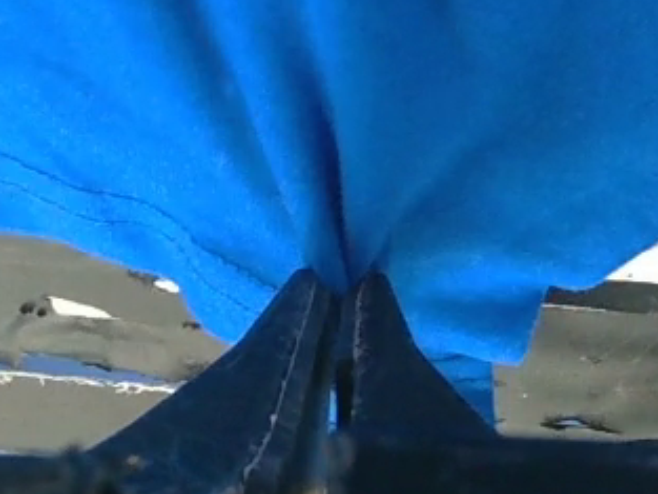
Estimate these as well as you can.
Q: Determine whether the surface at (465, 83) is located at a distance greater than 52 millimetres from the camera. True or false?
A: true
Q: Determine whether the surface at (408, 278) is located at a distance greater than 300 millimetres from the camera. True or false?
A: false
Q: Determine whether the surface at (171, 377) is located at a distance greater than 500 millimetres from the camera. True or false?
A: false
Q: Determine whether the surface at (541, 381) is located at a distance greater than 300 millimetres from the camera. True or false?
A: false
Q: Determine whether the surface at (398, 17) is located at a distance greater than 80 millimetres from the camera. True or false?
A: true
Q: Determine whether the surface at (9, 53) is located at a distance greater than 200 millimetres from the camera. True or false?
A: false
Q: Using depth, how far is the surface at (9, 53) from the surface at (408, 278) in mm? Roughly is fine. Number only.
A: 69
Q: Give me the range from the camera to the surface at (478, 66). [mm] Roughly is fine. Number only.
A: 117
